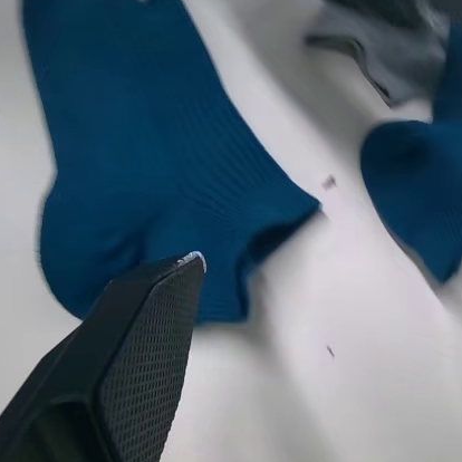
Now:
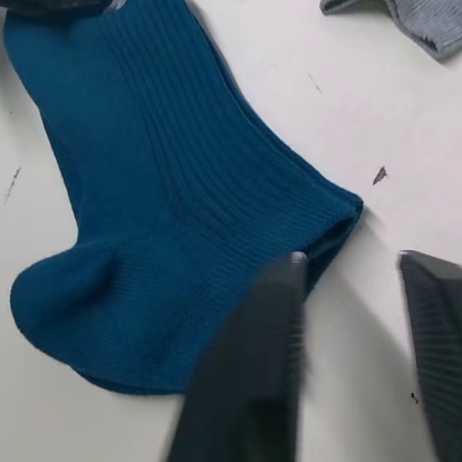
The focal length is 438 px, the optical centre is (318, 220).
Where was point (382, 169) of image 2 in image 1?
[330, 176]
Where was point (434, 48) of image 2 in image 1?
[387, 94]
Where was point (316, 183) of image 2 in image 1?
[280, 177]
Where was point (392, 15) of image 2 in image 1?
[358, 60]
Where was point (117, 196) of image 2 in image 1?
[102, 154]
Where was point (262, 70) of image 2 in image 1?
[246, 78]
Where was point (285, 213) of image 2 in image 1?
[251, 195]
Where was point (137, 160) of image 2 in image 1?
[125, 127]
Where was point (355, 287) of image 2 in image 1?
[297, 263]
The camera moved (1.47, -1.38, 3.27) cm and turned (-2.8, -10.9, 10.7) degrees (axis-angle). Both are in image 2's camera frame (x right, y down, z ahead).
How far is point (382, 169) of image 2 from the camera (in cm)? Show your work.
Same point in image 1: (330, 176)
Lens distortion: small
Without the rotation = (330, 176) rotated by (2.8, 10.9, -10.7) degrees = (404, 144)
Parallax in y = 144 - 169 = -25 px
Pixels from centre = 144 - 220 = -76 px
Depth = (focal length * move down - pixels from centre * move ahead) / parallax = (438 * (-1.38) - (-76) * 3.27) / (-25) = (-604.44 - (-248.52)) / (-25) = -355.92 / (-25) = 14.2 cm
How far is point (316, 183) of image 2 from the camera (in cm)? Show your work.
Same point in image 1: (280, 177)
Lens distortion: small
Without the rotation = (280, 177) rotated by (2.8, 10.9, -10.7) degrees = (354, 155)
Parallax in x = 354 - 316 = 38 px
Pixels from centre = 354 - 318 = 36 px
Depth = (focal length * move right - pixels from centre * move ahead) / parallax = (438 * 1.47 - 36 * 3.27) / 38 = (643.86 - 117.72) / 38 = 526.14 / 38 = 13.8 cm
